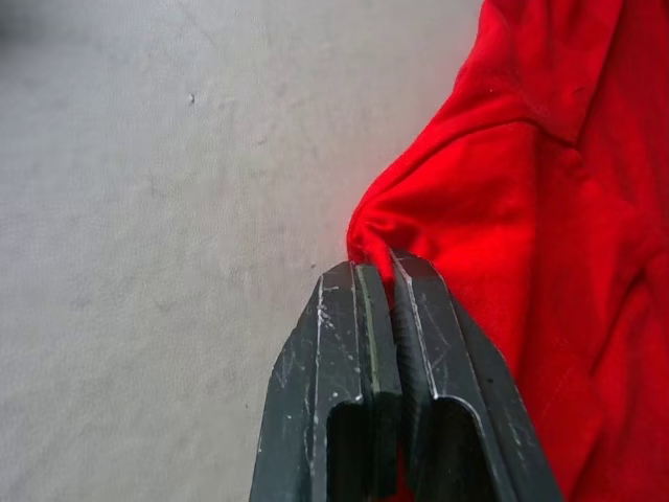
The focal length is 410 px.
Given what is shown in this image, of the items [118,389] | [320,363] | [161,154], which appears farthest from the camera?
[161,154]

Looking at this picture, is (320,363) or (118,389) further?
(118,389)

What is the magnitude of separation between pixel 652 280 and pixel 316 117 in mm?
120

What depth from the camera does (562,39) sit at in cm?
18.2

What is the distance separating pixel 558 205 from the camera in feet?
0.44

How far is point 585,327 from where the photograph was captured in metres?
0.11

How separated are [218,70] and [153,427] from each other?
0.325 ft

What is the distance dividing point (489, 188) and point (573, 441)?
6.6 centimetres

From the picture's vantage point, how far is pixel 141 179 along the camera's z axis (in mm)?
103

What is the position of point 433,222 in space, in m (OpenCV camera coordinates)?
(0.026, -0.007, 0.108)

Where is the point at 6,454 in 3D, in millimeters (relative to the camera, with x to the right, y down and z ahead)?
(-60, 37, 73)

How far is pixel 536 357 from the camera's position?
0.10m

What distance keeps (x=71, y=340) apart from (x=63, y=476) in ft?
0.08

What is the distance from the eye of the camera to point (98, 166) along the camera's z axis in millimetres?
100

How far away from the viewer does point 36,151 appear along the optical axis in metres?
0.10

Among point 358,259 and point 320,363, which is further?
point 358,259

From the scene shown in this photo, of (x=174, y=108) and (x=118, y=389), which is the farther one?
(x=174, y=108)

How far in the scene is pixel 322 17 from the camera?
0.475 ft

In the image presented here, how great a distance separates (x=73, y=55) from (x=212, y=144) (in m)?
0.04

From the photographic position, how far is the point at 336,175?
0.410ft

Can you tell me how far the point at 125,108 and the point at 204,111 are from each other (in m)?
0.02

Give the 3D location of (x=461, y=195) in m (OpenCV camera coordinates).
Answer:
(0.034, -0.015, 0.111)

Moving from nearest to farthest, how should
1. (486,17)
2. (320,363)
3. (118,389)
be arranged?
(320,363) < (118,389) < (486,17)
